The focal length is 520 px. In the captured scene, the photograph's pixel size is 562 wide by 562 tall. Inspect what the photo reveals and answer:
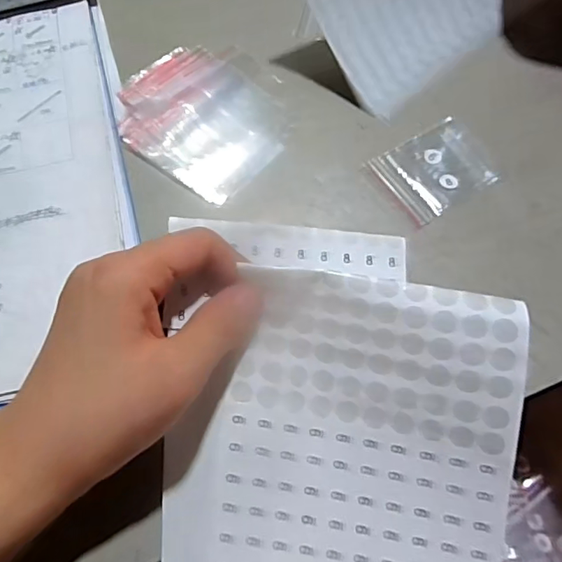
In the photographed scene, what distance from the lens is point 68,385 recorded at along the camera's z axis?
7.80 inches

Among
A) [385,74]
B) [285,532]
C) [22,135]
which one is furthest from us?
[385,74]

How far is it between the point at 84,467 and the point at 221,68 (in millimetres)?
253

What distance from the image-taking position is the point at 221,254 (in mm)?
239

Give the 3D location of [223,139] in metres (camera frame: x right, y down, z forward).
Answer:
(-0.036, -0.088, 0.313)

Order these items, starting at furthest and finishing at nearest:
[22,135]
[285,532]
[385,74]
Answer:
[385,74] → [22,135] → [285,532]

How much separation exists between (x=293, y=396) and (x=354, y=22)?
227mm

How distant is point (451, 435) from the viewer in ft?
0.846

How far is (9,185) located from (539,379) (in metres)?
0.304

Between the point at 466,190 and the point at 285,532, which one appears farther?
the point at 466,190

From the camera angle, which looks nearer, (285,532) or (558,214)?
(285,532)

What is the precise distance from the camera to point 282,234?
0.889ft

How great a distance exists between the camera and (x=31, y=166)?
0.294 m

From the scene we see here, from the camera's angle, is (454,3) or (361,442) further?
(454,3)

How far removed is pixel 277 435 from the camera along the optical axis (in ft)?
0.853

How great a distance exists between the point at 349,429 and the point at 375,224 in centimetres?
11.2

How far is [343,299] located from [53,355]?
5.12 inches

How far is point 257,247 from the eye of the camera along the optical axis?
0.268 m

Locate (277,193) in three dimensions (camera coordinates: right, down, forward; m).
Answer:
(-0.003, -0.053, 0.309)

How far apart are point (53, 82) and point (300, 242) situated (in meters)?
0.198

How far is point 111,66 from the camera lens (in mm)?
327

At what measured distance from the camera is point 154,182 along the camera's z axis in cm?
30.5

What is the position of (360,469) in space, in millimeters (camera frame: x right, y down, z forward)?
(33, 83, 262)
